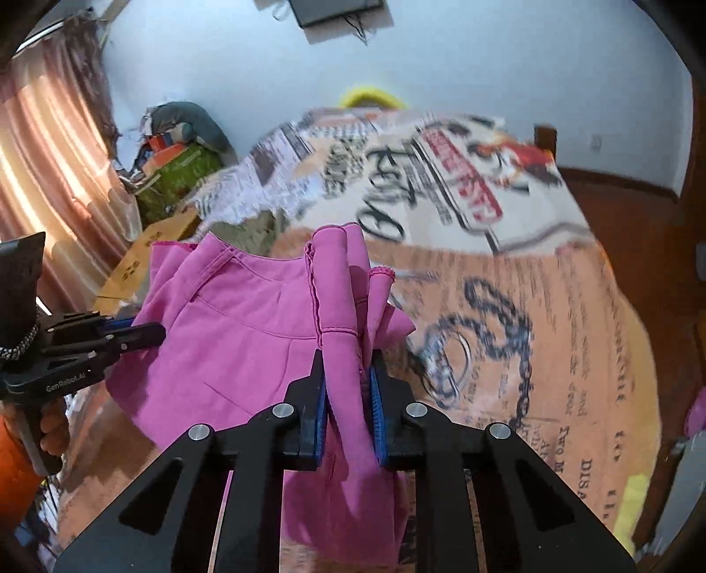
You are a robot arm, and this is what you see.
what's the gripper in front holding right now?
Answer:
a pink piece of clothing
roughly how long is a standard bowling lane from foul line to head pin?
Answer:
about 18 metres (60 feet)
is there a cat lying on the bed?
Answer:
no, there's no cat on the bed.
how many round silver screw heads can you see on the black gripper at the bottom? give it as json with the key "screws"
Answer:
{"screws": 4}
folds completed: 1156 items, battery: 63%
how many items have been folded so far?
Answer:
1156 items have been folded so far.
Hey, which is nearer the camera, the spot at pixel (527, 314) or the spot at pixel (245, 83)?
Answer:
It's the spot at pixel (527, 314).
